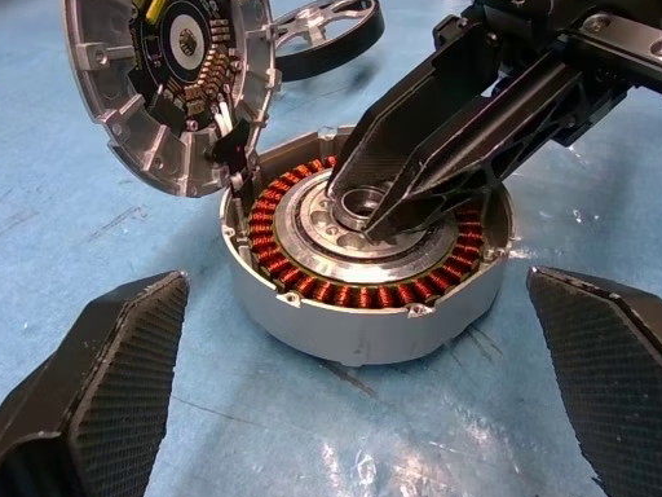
(1) As seen in the photo, which lies farther from the camera: pixel (477, 425) or pixel (78, 145)?
Solution: pixel (78, 145)
(2) Seen from the camera, which is farther off, pixel (52, 176) or pixel (459, 378)?
Solution: pixel (52, 176)
(3) What's the length of the vector from pixel (635, 149) to pixel (354, 258)? Roughly is fine.
Solution: about 7 in
(4) How much distance separates the camera from pixel (354, 258)? Roughly is fine.
Solution: about 6 in
(5) closer to camera: pixel (491, 360) or pixel (635, 149)?
Solution: pixel (491, 360)
(6) Report the point-to-point distance between pixel (491, 360) and pixel (477, 425). Roughly is fine.
Solution: about 1 in
